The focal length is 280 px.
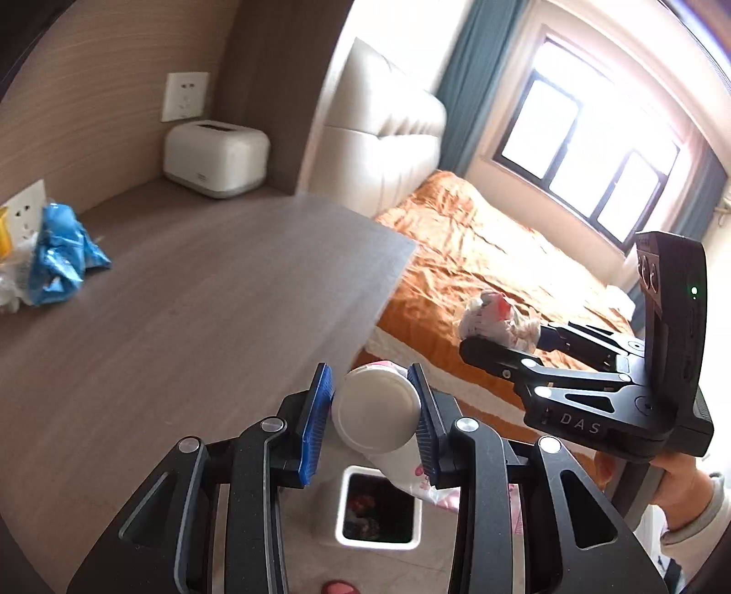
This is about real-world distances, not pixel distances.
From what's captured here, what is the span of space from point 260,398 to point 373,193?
73.9cm

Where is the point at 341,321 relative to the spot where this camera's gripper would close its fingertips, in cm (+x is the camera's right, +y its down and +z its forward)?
(-2.2, -2.1, 12.2)

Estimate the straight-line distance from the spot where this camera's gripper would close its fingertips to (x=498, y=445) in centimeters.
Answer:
7.6

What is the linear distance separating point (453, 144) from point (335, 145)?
69.65 inches

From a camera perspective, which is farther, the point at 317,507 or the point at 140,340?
the point at 317,507

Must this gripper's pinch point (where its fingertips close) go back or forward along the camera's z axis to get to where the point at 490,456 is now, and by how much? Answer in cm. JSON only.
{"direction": "back", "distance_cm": 7.1}

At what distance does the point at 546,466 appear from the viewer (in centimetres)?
5.3

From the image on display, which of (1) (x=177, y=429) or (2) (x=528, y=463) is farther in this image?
(1) (x=177, y=429)

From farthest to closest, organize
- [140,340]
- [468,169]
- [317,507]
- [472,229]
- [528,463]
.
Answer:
1. [468,169]
2. [472,229]
3. [317,507]
4. [140,340]
5. [528,463]

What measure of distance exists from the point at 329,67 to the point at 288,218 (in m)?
0.227

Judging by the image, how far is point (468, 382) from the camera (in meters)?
0.733

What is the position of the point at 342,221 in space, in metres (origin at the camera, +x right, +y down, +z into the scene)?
(-0.032, -0.122, 0.393)

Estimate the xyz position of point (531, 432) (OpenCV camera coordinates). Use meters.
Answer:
(0.545, 0.418, 0.739)

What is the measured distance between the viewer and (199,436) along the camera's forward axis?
14.2cm

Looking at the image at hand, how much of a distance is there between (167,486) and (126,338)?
18.2 cm

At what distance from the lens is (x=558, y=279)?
134.2cm

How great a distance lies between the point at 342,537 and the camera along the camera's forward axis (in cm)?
46.2

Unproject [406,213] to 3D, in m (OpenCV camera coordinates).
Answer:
(0.182, -0.406, 1.180)

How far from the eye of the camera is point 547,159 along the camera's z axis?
178.6 centimetres

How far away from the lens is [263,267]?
10.72 inches

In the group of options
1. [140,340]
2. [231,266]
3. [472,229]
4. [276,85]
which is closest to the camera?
[140,340]

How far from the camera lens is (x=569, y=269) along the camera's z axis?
159.2 centimetres

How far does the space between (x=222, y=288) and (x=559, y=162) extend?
103.47 inches

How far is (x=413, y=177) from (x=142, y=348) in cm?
127.4

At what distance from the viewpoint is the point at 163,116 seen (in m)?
0.280

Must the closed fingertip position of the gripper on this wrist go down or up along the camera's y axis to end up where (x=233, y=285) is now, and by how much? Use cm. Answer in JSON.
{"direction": "up", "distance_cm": 5.3}

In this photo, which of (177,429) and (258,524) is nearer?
(258,524)
